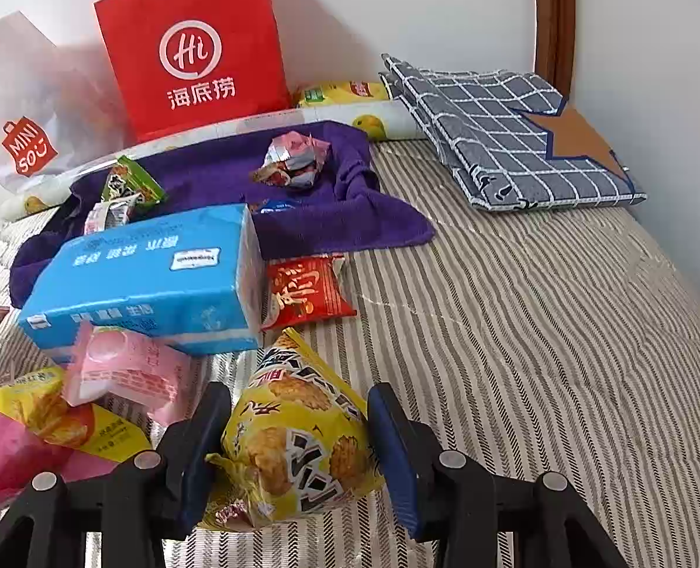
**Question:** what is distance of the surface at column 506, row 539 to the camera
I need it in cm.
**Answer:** 12.2 centimeters

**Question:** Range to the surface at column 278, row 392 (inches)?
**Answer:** 3.9 inches

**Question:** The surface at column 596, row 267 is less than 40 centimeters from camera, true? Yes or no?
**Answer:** yes

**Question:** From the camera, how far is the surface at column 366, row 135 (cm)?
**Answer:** 40.0 centimeters

